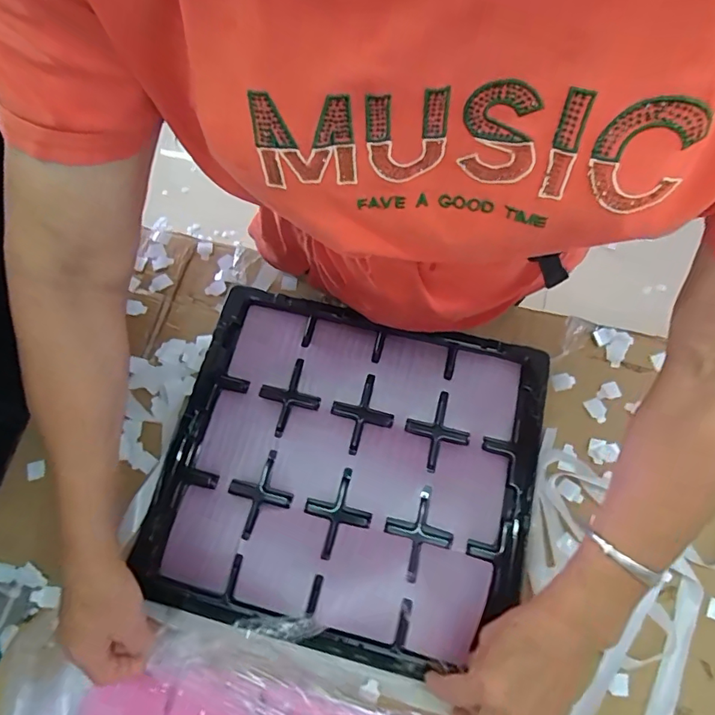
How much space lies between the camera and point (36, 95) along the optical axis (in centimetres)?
22.6

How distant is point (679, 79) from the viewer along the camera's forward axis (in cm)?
17.8

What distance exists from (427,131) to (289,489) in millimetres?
369

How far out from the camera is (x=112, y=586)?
376mm

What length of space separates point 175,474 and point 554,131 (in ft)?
1.473

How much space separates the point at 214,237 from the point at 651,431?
1.455 m

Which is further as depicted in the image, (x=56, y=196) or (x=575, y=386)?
(x=575, y=386)

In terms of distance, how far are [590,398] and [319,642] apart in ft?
1.232

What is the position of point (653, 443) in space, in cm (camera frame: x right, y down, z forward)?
(19.5, 5.7, 31.2)

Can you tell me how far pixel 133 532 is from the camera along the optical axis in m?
0.453

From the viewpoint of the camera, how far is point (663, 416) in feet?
1.018

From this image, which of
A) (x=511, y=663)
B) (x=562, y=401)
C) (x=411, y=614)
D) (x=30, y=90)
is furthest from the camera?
(x=562, y=401)

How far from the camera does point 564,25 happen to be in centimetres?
17.6

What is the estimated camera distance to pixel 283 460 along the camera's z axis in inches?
19.41

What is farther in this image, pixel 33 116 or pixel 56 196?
pixel 56 196

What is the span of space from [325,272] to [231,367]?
16.8cm

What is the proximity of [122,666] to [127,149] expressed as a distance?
0.410 m

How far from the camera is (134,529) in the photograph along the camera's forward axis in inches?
17.84

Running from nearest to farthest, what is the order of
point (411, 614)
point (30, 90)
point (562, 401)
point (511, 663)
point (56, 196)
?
1. point (30, 90)
2. point (56, 196)
3. point (511, 663)
4. point (411, 614)
5. point (562, 401)

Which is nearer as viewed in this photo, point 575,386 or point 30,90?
point 30,90

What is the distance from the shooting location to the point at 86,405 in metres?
0.350

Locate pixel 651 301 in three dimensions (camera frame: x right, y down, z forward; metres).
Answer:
(0.897, -0.170, 1.446)

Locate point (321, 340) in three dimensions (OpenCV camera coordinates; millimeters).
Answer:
(-40, -19, 536)
